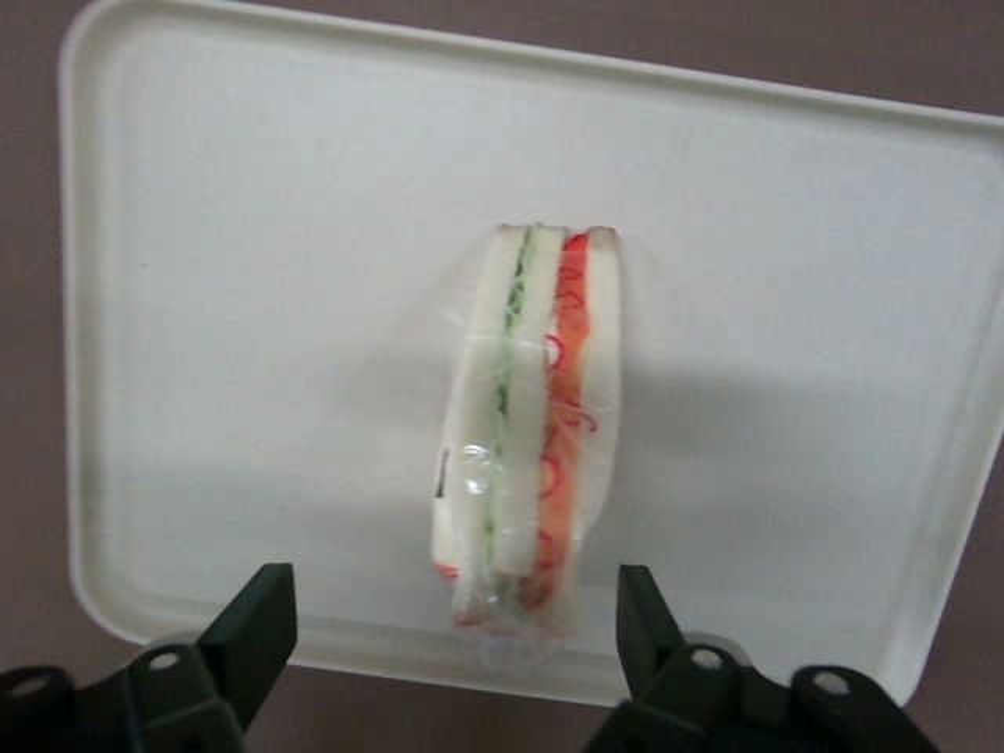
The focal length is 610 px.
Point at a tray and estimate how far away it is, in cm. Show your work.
Pixel: (234, 314)
Endpoints: (471, 688), (558, 52)
Size in pixels = sqrt((558 - 471)**2 + (688 - 52)**2) = 642 px
True size ~ 27.7 cm
Distance from the camera = focal length * true size / size in pixels = 610 * 27.7 / 642 = 26.3 cm
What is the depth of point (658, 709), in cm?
8.9
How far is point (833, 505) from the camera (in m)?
0.266
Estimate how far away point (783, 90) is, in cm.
22.8
